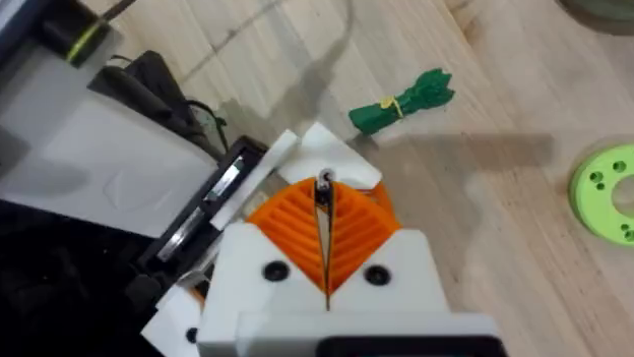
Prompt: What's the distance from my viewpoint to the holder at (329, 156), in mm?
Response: The holder at (329, 156) sits about 220 millimeters away.

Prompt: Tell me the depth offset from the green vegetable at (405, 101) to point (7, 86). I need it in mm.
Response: That's about -222 millimeters.

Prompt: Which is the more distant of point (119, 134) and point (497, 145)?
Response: Point (497, 145) is the more distant one.

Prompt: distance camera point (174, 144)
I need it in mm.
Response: 181 millimeters.

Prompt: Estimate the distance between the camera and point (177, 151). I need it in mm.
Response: Depth: 184 millimeters.

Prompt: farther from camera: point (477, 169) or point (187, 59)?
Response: I'd go with point (187, 59).

